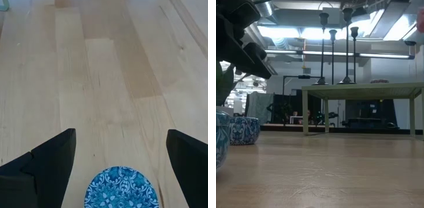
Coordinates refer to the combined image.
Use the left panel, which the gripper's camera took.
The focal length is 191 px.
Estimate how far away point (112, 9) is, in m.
0.380
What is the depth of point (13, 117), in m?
0.245
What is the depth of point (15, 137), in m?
0.231
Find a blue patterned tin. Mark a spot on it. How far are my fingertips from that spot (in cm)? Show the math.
Where the fingertips would meet: pixel (120, 137), depth ≈ 11.0 cm
Blue patterned tin: pixel (119, 187), depth ≈ 16.6 cm
Ahead = object depth − fingertip depth = 16.6 − 11.0 = 5.6 cm
Right of the fingertips ≈ 0.4 cm
Down from the fingertips ≈ 5.4 cm
Distance = √(ahead² + right² + down²) = √(5.6² + 0.4² + 5.4²) = 7.8 cm
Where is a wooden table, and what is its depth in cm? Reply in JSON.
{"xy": [90, 84], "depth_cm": 27.7}
